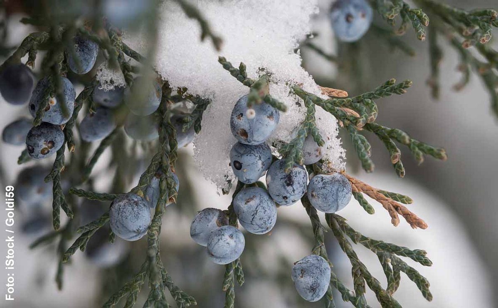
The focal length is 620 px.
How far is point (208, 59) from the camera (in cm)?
9.9
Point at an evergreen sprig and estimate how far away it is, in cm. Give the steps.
Pixel: (370, 124)
Opposite edges: (292, 86), (445, 159)
Size in the image = √((445 - 292)² + (159 - 86)²) = 170 px
Physical size ≈ 2.4 cm
Depth = focal length × physical size / size in the image = 620 × 2.4 / 170 = 8.8 cm
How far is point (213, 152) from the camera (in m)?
0.096
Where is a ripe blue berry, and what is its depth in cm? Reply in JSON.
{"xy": [253, 124], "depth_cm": 8.2}
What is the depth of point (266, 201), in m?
0.087
